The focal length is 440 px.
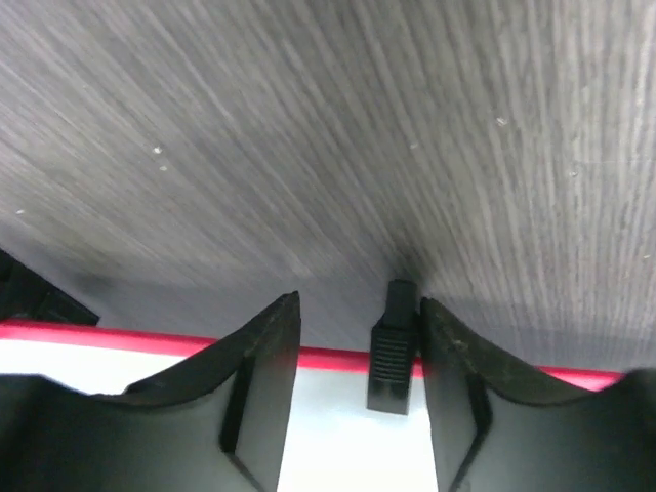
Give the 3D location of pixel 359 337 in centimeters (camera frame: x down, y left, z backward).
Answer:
(4.2, -1.5, -20.0)

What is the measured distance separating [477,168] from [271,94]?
4.8 centimetres

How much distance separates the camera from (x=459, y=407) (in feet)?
0.261

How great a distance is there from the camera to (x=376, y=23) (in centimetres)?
7.4

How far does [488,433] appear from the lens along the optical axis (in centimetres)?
6.2

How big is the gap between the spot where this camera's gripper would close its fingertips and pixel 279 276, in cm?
3.1

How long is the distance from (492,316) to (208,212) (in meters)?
0.106

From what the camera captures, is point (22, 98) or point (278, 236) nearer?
point (22, 98)

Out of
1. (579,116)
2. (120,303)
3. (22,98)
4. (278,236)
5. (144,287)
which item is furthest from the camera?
(120,303)

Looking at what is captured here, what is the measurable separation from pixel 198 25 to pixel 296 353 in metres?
0.092

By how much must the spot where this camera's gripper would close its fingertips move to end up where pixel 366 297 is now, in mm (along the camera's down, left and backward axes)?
(1, -4, -16)

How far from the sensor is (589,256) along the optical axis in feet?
0.388

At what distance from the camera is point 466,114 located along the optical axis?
0.283ft

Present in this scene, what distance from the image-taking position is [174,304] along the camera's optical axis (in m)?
0.203

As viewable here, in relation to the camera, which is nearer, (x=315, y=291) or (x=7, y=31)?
(x=7, y=31)

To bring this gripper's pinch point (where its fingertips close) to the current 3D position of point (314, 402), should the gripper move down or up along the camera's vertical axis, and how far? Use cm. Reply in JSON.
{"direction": "down", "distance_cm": 3.3}

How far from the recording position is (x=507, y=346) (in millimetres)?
181

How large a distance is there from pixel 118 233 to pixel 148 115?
6.5cm

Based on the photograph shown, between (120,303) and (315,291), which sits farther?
(120,303)

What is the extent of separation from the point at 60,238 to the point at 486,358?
152 mm

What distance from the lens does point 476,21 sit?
0.230ft

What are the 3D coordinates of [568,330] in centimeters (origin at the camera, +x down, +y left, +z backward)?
(3.2, -9.1, -15.9)

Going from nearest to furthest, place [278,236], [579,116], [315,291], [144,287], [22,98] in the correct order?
[579,116] → [22,98] → [278,236] → [315,291] → [144,287]

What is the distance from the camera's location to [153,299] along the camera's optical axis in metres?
0.202

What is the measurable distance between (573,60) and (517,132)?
1.8 cm

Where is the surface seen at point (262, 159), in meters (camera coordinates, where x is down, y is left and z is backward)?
(-0.021, 0.016, -0.109)

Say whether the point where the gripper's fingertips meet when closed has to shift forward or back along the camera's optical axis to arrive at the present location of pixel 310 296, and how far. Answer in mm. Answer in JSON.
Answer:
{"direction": "forward", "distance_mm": 23}
